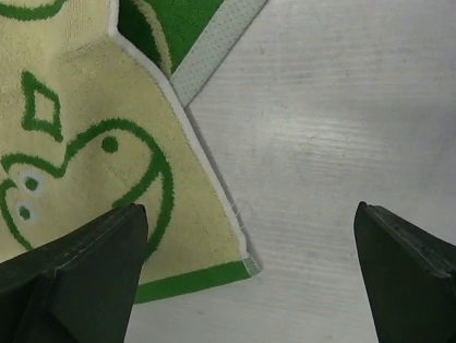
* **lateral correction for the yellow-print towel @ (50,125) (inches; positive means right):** -5.2
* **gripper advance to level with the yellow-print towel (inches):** 4.6
